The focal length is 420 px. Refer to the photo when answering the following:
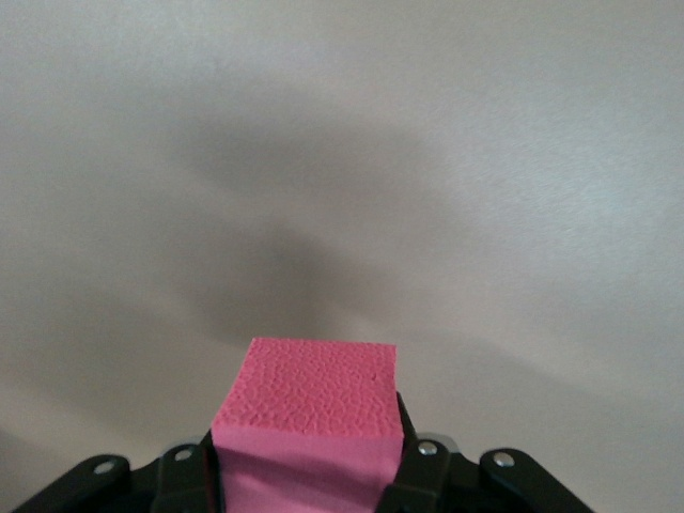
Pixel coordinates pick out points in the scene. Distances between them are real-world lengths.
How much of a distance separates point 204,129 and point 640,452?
1.091 feet

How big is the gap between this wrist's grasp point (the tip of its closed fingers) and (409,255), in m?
0.115

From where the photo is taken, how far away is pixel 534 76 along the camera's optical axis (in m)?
0.215

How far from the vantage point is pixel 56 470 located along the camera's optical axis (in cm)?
33.6

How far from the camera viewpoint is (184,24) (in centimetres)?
23.7

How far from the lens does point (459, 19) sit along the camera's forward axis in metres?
0.214

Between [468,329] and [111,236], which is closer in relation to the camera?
[468,329]

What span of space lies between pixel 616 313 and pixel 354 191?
0.547 ft

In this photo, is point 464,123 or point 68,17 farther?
point 68,17

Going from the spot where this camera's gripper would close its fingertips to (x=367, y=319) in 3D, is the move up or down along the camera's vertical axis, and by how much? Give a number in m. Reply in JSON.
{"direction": "up", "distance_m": 0.022}

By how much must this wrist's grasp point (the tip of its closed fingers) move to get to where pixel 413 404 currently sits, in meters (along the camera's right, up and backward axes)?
(0.056, -0.036, -0.106)

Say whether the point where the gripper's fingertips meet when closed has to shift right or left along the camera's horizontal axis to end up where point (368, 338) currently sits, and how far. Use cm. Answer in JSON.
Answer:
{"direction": "right", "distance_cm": 2.6}

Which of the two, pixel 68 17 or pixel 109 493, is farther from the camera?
pixel 68 17

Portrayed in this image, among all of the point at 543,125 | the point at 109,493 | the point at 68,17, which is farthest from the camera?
the point at 68,17

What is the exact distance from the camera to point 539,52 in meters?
0.212

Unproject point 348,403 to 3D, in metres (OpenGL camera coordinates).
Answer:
(0.001, -0.045, -0.128)

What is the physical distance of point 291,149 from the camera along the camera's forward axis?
24.4 cm

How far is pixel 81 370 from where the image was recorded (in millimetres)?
308

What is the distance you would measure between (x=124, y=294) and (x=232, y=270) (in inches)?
3.31

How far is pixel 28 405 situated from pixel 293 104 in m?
0.314

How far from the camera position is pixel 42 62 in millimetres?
257

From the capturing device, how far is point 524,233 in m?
0.234

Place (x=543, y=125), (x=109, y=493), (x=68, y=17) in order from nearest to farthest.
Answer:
1. (x=109, y=493)
2. (x=543, y=125)
3. (x=68, y=17)

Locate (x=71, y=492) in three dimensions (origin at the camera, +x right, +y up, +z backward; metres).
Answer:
(-0.064, -0.055, -0.096)

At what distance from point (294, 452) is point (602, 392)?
8.52 inches

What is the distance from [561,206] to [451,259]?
0.066 metres

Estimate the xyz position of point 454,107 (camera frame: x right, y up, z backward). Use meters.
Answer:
(0.060, 0.082, -0.224)
